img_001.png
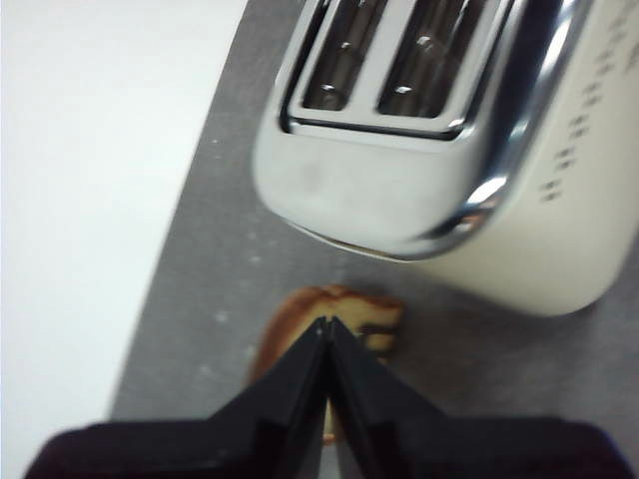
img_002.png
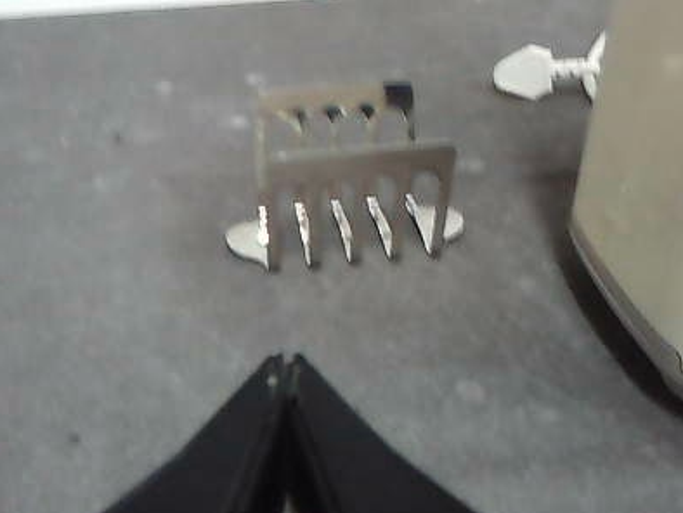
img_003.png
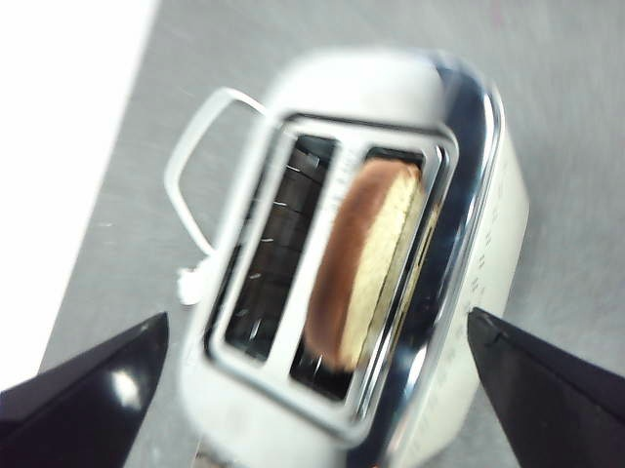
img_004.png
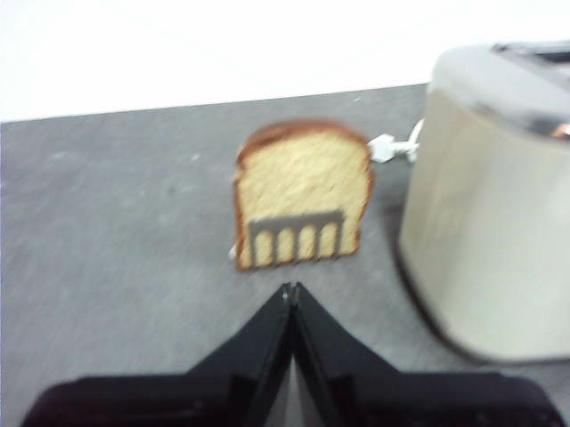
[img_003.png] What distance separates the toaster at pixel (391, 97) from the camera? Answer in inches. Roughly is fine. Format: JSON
{"estimate_in": 10}
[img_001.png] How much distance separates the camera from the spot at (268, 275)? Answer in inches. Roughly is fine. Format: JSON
{"estimate_in": 20}
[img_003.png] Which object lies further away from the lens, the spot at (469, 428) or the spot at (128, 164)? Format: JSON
{"estimate": "spot at (128, 164)"}
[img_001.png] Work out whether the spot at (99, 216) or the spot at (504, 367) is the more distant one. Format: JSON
{"estimate": "spot at (99, 216)"}
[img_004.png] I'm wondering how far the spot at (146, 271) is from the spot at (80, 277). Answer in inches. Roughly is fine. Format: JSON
{"estimate_in": 2}
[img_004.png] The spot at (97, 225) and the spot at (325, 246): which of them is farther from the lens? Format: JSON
{"estimate": "spot at (97, 225)"}
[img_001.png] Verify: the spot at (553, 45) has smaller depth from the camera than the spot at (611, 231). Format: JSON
{"estimate": true}
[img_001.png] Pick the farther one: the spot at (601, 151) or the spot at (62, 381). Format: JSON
{"estimate": "spot at (62, 381)"}
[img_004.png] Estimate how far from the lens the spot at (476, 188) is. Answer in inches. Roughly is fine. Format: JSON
{"estimate_in": 9}
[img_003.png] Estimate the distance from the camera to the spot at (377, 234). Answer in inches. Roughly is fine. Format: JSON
{"estimate_in": 8}
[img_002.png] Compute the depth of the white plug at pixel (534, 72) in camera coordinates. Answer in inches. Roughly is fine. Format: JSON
{"estimate_in": 20}
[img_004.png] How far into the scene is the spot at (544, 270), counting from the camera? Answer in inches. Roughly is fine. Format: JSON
{"estimate_in": 9}
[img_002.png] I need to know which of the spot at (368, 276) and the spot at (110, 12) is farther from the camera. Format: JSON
{"estimate": "spot at (110, 12)"}
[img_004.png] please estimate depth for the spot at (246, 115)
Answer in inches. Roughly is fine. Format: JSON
{"estimate_in": 26}
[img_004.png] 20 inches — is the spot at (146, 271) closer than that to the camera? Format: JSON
{"estimate": true}
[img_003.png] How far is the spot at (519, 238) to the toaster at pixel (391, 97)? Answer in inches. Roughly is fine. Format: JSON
{"estimate_in": 6}
